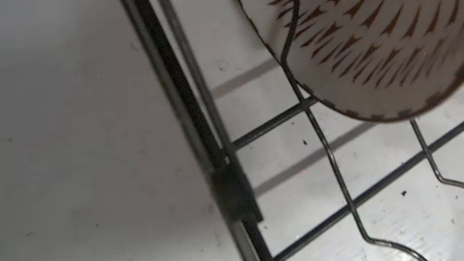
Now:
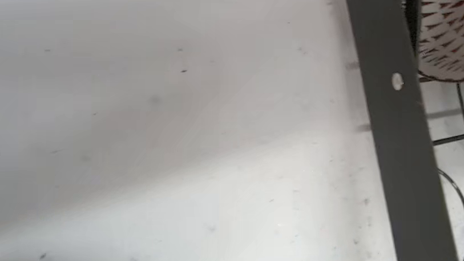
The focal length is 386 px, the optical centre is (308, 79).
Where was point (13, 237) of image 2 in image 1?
out of view
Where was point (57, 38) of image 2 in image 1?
out of view
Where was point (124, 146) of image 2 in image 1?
out of view
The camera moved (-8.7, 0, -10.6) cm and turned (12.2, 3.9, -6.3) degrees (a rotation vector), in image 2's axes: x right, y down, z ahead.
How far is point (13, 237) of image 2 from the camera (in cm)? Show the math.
Same point in image 1: out of view, so can't triangulate
Estimated depth ≈ 17.4 cm
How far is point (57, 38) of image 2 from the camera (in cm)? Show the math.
Same point in image 1: out of view, so can't triangulate
Estimated depth ≈ 19.9 cm
